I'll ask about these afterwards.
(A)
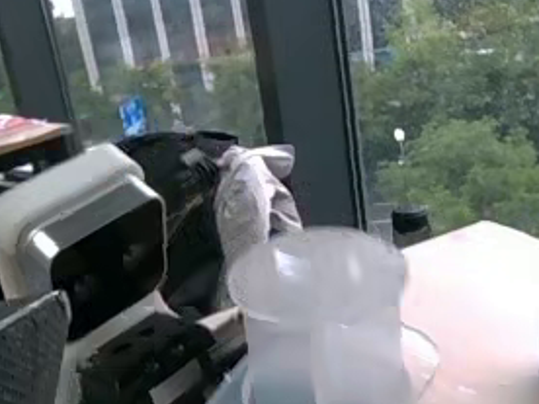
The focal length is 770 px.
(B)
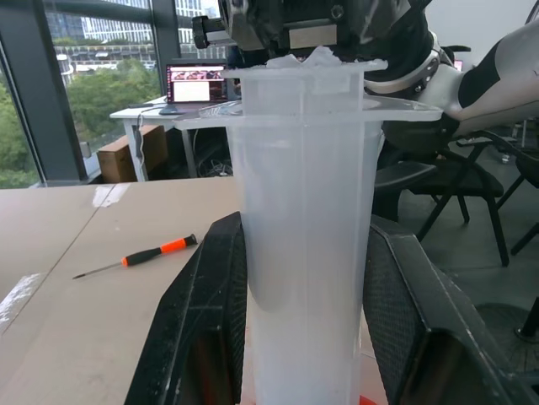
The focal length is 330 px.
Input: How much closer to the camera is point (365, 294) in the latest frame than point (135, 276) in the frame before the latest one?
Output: 15.4 cm
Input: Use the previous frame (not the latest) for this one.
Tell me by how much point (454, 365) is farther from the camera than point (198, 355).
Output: roughly 35.4 cm
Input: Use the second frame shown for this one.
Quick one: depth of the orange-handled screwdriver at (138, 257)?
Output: roughly 38.9 cm
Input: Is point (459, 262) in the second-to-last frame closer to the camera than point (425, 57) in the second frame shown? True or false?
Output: false
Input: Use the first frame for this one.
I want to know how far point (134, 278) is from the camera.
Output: roughly 24.1 cm
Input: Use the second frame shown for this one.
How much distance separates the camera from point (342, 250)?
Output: roughly 8.1 cm
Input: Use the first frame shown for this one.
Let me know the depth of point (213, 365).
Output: roughly 23.3 cm
